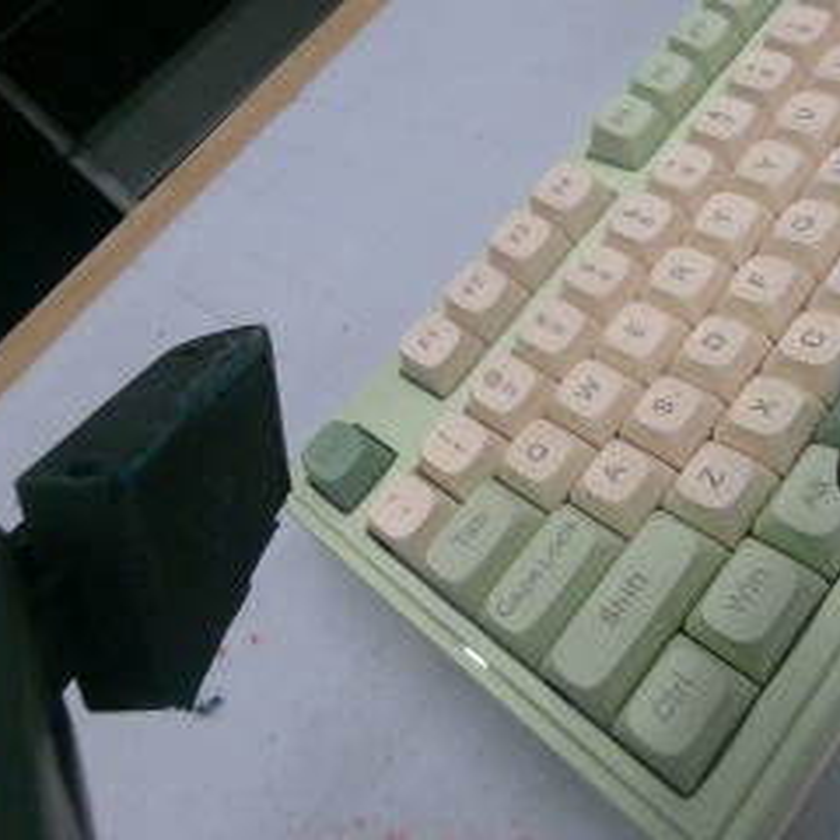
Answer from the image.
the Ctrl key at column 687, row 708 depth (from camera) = 13.2 cm
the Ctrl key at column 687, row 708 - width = 1.7 cm
